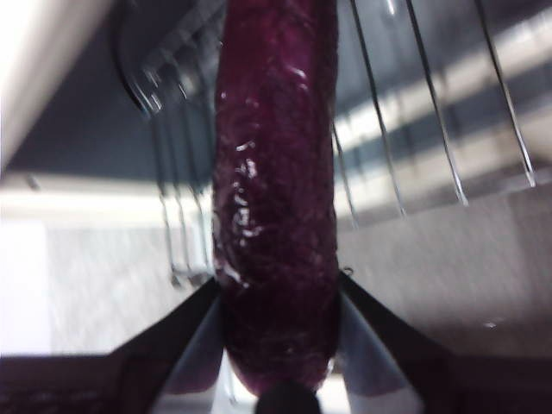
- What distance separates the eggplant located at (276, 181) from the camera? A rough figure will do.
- Maybe 4 inches.
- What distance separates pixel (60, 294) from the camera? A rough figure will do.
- Maybe 26 inches.
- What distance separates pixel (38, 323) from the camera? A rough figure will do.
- Maybe 27 inches.
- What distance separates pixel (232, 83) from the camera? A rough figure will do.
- Maybe 4 inches.
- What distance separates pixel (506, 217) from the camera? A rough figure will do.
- Maybe 8 inches.
